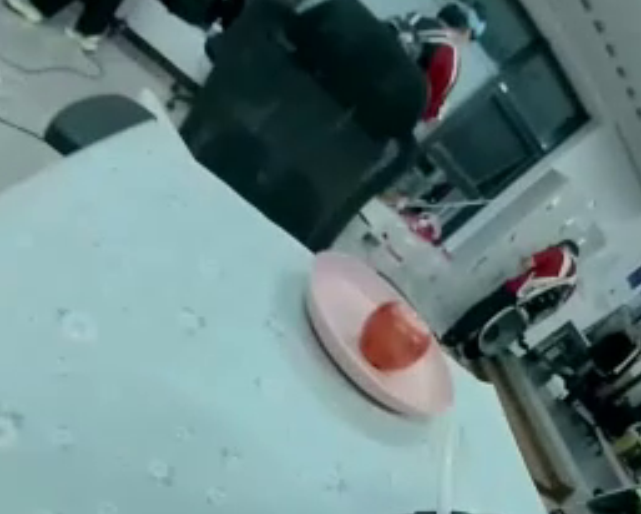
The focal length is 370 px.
What's the range from the camera to pixel (x=410, y=116) in feet? No need to be exact. Format: JSON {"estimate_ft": 3}
What is the distance between the camera and pixel (x=527, y=430) in feet? No need to be exact. Format: JSON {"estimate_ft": 9}
How far into the scene is pixel (x=397, y=275), counting from the camera in feet? No need to be exact. Format: JSON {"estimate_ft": 11}
By how much does the camera's distance to pixel (x=308, y=133) exceed its distance to pixel (x=98, y=193) in feet? No need to be exact. Format: JSON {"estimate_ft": 2}
